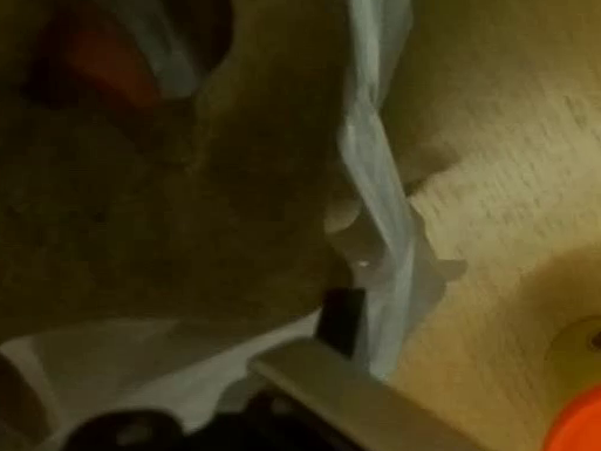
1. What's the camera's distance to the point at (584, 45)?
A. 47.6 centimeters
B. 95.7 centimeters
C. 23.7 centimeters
C
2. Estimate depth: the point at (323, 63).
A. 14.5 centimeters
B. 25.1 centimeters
A
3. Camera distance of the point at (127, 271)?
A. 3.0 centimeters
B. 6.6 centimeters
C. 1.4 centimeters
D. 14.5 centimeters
D
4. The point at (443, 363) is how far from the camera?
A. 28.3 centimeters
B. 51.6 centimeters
A
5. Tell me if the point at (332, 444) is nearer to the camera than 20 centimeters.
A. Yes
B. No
A
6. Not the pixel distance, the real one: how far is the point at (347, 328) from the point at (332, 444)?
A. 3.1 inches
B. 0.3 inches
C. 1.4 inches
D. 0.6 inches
C
